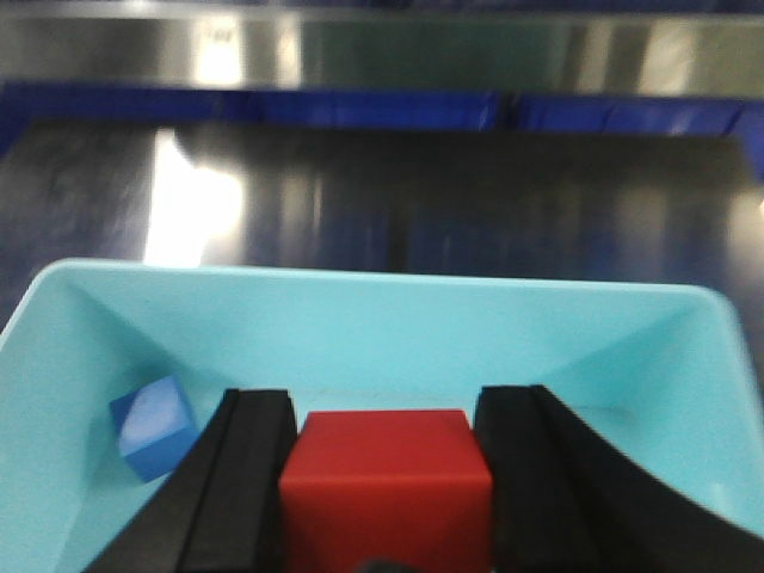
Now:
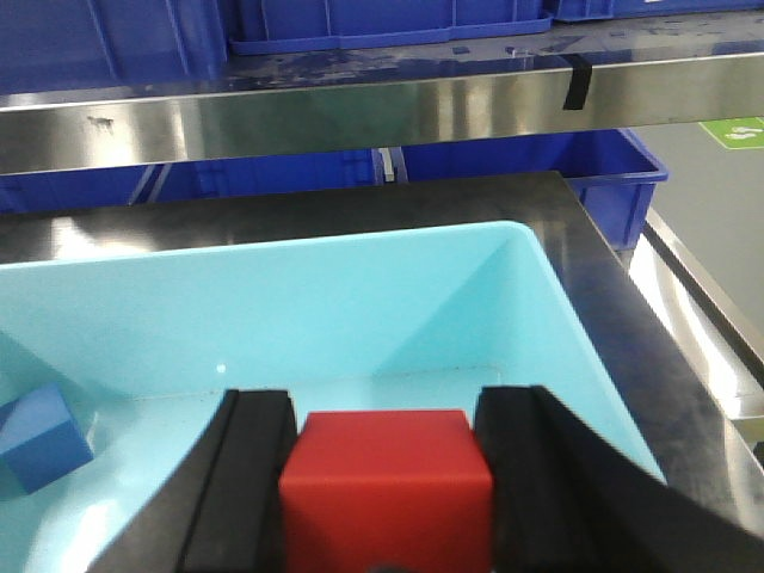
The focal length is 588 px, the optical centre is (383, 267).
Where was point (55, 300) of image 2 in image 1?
[172, 298]
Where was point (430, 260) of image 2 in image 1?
[583, 316]
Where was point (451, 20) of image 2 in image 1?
out of view
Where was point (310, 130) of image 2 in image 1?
[447, 69]
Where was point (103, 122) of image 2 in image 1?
[218, 38]
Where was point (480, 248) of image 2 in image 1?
[648, 312]
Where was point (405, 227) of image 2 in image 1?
[539, 199]
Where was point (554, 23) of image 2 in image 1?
out of view
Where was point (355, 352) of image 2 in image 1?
[474, 379]
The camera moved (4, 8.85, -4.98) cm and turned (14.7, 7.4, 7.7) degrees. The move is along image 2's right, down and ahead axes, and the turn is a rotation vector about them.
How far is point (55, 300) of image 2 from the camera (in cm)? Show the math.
Match in image 1: (172, 298)
Lens distortion: small
Without the rotation = (172, 298) rotated by (-14.7, -7.4, -7.7) degrees = (84, 499)
Disparity in y = 499 - 300 = 199 px
Pixels from centre = 499 - 267 = 232 px
Depth = (focal length · move down - pixels from centre · move ahead) / disparity = (588 · 8.85 - 232 · (-4.98)) / 199 = (5203.8 - (-1155.36)) / 199 = 6359.16 / 199 = 32.0 cm
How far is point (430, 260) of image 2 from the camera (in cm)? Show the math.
Match in image 1: (583, 316)
Lens distortion: small
Without the rotation = (583, 316) rotated by (-14.7, -7.4, -7.7) degrees = (524, 446)
Disparity in y = 446 - 260 = 186 px
Pixels from centre = 446 - 267 = 179 px
Depth = (focal length · move down - pixels from centre · move ahead) / disparity = (588 · 8.85 - 179 · (-4.98)) / 186 = (5203.8 - (-891.42)) / 186 = 6095.22 / 186 = 32.8 cm
